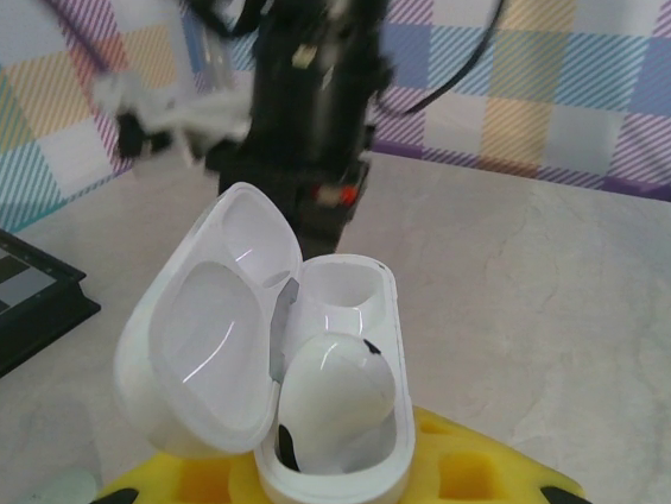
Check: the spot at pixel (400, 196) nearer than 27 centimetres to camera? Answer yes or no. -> no
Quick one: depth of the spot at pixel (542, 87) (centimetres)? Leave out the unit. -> 62.4
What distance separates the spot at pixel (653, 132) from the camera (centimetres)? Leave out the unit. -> 59.0
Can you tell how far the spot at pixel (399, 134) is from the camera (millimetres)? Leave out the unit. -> 758
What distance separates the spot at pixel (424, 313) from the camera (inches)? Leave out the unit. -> 16.4
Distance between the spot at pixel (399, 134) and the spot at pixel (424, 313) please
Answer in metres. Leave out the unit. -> 0.420
